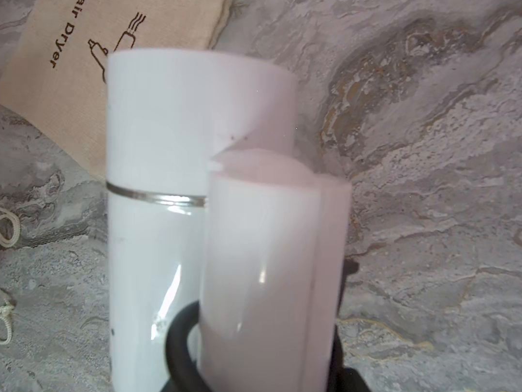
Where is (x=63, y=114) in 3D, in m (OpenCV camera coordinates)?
(-0.206, -0.078, 0.340)

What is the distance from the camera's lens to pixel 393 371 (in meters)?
0.21

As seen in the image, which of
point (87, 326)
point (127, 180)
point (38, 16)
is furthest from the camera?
point (38, 16)

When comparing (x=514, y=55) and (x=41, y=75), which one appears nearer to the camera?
(x=514, y=55)

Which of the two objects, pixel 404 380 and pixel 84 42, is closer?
pixel 404 380

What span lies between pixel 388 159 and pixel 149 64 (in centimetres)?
18.3

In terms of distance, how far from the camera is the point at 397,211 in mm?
222

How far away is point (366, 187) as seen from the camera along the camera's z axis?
23.1 centimetres

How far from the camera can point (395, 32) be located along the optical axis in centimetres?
23.6

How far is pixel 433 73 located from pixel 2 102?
44.2 cm

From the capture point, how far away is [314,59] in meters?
0.26

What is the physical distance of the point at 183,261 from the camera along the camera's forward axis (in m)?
0.09

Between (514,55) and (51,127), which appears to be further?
(51,127)

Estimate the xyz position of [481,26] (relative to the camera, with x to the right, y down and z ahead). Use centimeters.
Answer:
(14.6, -10.3, 21.8)

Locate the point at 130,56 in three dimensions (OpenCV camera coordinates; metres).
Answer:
(-0.037, -0.037, 0.093)

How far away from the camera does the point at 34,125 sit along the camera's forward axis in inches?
13.94

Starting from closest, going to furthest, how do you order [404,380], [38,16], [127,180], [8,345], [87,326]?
[127,180], [404,380], [87,326], [8,345], [38,16]

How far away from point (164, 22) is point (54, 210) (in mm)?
206

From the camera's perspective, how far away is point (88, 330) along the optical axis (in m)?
0.30

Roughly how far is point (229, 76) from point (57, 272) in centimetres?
31.9

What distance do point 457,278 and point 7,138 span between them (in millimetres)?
457

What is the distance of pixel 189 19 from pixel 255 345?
284 millimetres

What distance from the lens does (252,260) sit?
6.8 cm
